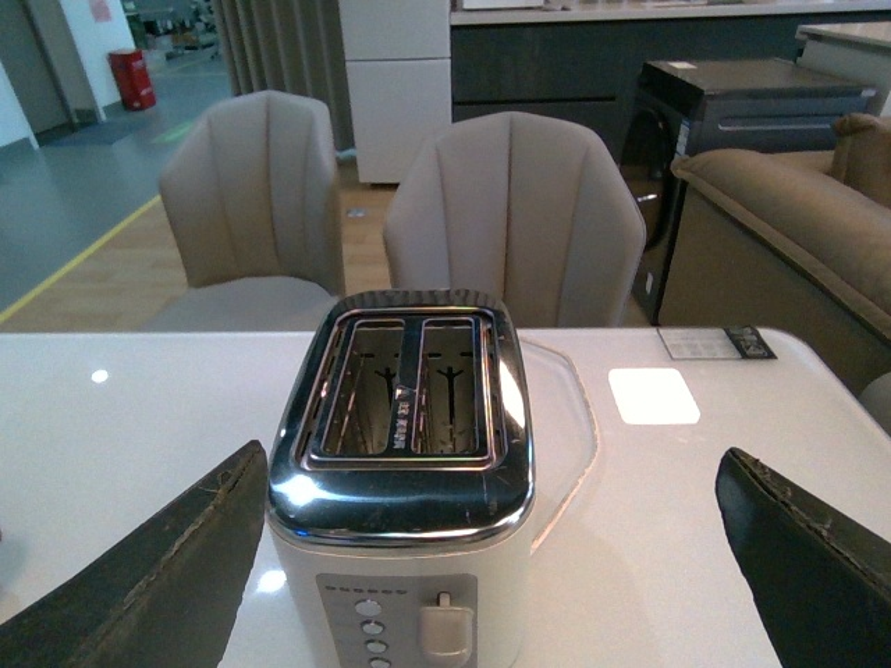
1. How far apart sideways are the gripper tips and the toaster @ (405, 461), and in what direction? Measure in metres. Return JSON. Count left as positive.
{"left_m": 0.030}
